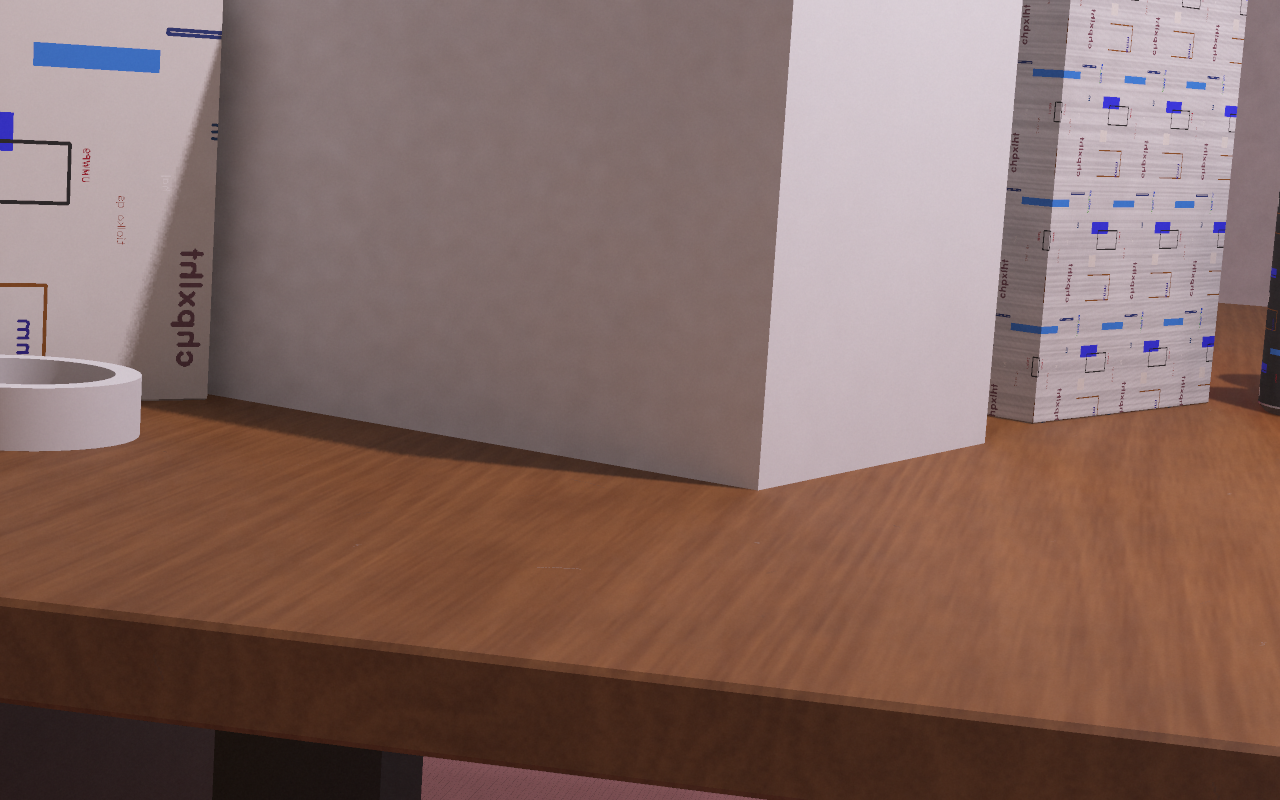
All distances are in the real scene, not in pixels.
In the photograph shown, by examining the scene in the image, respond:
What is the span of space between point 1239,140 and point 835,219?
3.25 metres

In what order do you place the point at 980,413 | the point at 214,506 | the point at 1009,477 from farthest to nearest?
the point at 980,413, the point at 1009,477, the point at 214,506

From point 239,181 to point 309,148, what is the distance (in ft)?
0.14

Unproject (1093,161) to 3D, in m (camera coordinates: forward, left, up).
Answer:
(1.147, -0.222, 0.117)

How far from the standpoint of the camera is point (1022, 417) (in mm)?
1143

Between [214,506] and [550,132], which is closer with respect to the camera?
[214,506]

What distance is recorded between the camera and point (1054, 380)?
114.8 cm

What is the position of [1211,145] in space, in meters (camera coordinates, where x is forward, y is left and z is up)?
(1.231, -0.301, 0.134)

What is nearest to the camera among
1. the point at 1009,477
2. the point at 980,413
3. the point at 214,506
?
the point at 214,506

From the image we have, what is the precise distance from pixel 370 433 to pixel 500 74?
15.9 cm

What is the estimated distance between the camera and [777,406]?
0.90 metres

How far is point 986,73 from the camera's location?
1.02 m

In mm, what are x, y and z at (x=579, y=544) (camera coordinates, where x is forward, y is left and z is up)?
(773, 20, -48)

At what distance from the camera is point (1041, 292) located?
3.712ft

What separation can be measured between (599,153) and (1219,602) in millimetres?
316

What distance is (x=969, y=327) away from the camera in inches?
40.81

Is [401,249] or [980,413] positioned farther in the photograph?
[980,413]

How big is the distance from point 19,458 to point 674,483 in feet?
0.81

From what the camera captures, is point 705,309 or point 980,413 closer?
point 705,309

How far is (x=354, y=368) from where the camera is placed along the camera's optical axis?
39.75 inches

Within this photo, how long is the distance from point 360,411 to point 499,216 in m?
0.11

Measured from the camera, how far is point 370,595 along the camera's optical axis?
679mm

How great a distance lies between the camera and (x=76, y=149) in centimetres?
99.2
